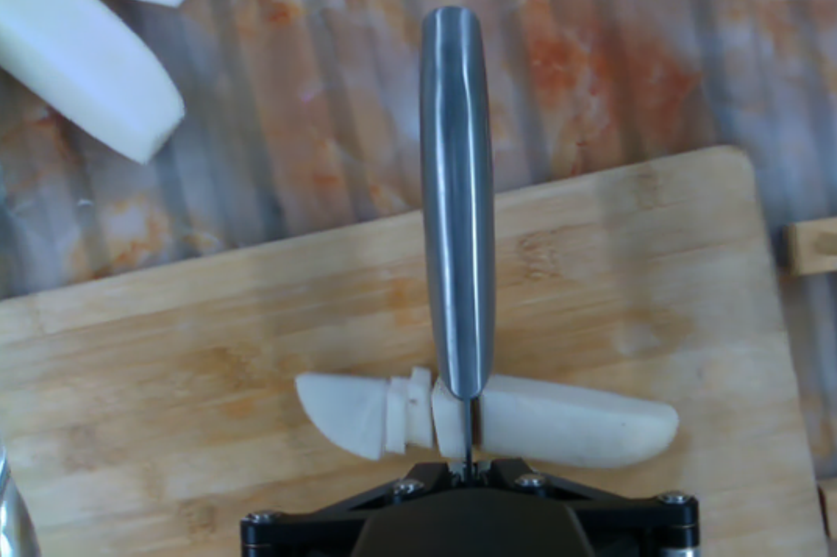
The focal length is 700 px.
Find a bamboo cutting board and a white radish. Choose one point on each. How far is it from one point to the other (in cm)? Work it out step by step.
Bamboo cutting board: pixel (142, 362), depth: about 30.5 cm
White radish: pixel (555, 423), depth: about 28.3 cm
Difference across the image: about 17.7 cm
Depth difference = 30.5 - 28.3 = 2.2 cm
Distance = sqrt(difference across the image^2 + depth difference^2) = sqrt(17.7^2 + 2.2^2) = 17.8 cm
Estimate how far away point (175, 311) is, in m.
0.303
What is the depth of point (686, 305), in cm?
29.3
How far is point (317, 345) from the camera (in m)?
0.301
